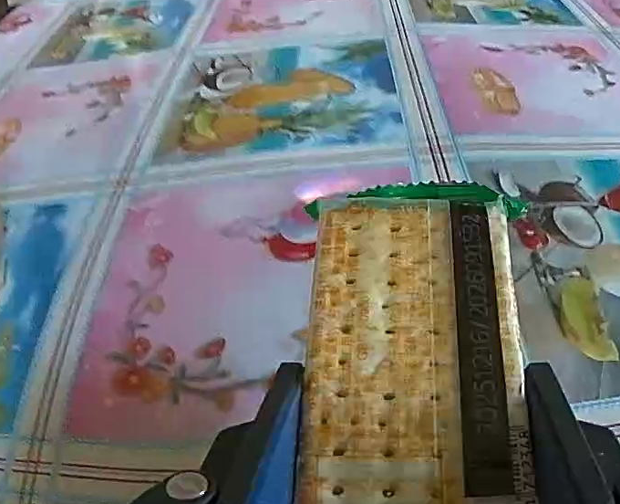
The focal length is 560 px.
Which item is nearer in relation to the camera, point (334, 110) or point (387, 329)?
point (387, 329)

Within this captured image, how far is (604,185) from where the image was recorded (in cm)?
21.8

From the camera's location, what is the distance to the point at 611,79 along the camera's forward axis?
287mm

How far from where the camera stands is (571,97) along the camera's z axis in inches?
10.73

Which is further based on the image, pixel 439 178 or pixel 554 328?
pixel 439 178

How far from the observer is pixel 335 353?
0.12 m

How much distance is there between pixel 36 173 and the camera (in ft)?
0.90

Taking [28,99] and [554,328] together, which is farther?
[28,99]

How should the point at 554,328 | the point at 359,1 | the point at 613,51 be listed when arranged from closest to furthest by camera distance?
1. the point at 554,328
2. the point at 613,51
3. the point at 359,1

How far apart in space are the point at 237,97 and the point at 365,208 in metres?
0.19

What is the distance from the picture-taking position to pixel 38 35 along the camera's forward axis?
422 millimetres

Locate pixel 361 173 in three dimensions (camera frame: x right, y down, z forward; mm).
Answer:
(22, -34, 240)

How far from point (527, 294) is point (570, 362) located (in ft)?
0.10

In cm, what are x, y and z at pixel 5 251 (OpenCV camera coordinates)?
(-14.3, 0.1, 23.4)

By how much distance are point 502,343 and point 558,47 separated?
0.933 feet

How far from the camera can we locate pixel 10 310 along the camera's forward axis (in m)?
0.21

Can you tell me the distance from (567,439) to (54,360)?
0.562ft

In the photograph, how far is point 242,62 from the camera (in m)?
0.34

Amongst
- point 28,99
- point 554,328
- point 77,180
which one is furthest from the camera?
point 28,99

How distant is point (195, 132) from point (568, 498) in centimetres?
25.1

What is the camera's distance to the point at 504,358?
0.354 ft

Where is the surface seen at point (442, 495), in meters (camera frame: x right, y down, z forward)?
(0.023, 0.045, 0.094)

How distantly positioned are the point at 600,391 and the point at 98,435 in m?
0.16
